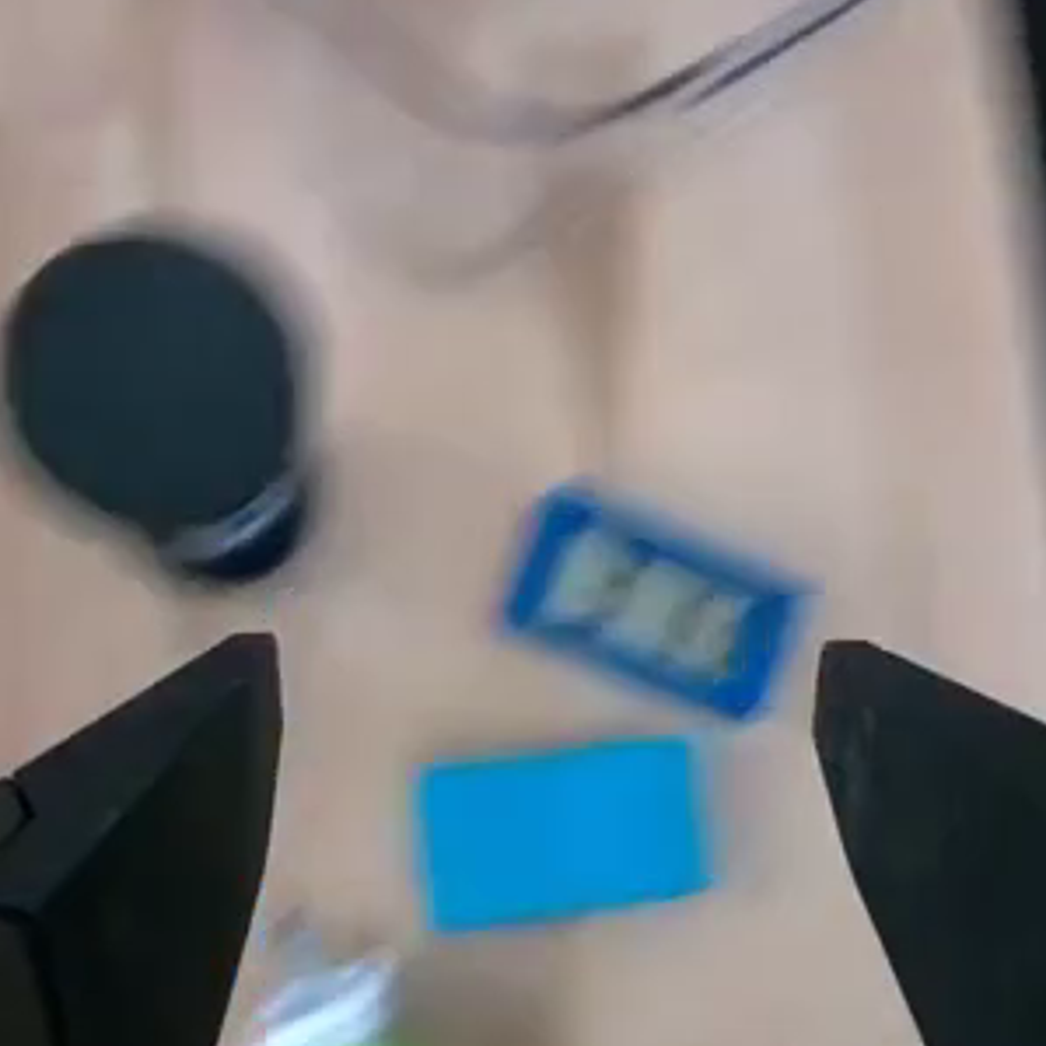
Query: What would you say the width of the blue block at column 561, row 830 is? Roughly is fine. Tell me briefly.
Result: 4 cm or so.
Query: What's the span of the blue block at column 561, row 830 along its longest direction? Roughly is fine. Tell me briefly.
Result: Probably 6 cm.
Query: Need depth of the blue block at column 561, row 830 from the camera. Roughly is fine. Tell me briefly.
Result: Depth: 24 cm.
